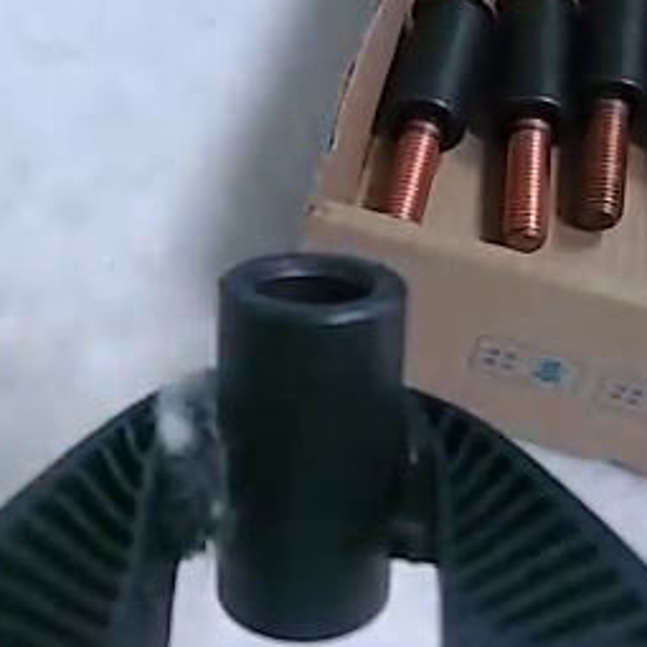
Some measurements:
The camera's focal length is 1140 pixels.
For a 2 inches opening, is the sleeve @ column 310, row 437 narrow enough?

Yes.

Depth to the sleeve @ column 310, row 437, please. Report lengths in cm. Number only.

11.7

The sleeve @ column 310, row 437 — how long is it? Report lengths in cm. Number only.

4.2

